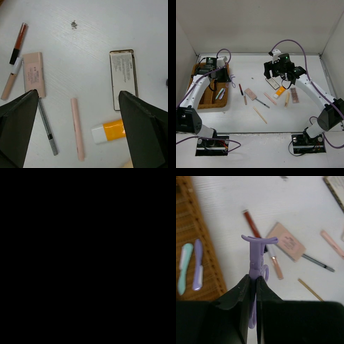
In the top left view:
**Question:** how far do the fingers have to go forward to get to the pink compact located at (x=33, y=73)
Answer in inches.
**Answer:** About 6.2 in, forward only.

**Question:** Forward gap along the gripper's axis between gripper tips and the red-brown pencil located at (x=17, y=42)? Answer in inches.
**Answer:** Around 8.8 in forward.

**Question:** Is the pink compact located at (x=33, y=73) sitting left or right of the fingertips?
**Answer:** Hmm, left.

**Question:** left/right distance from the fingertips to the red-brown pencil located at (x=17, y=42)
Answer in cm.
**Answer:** Best guess: 14.1 cm left.

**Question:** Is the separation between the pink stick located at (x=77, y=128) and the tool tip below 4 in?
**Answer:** No.

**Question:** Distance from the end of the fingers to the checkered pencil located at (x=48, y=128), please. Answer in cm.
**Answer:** Distance is 24.5 cm.

